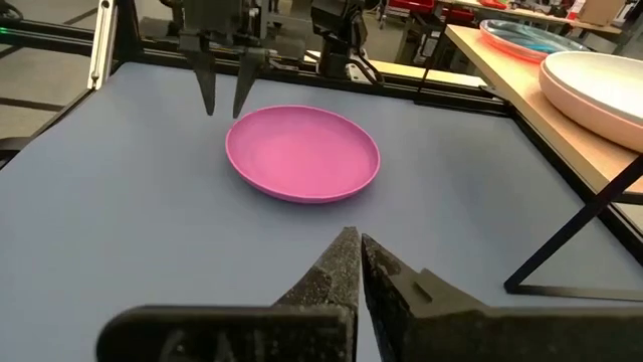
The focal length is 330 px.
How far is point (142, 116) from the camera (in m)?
0.44
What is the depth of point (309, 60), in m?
0.63
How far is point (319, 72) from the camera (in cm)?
60.2
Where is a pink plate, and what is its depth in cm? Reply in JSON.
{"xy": [304, 155], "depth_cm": 42.8}
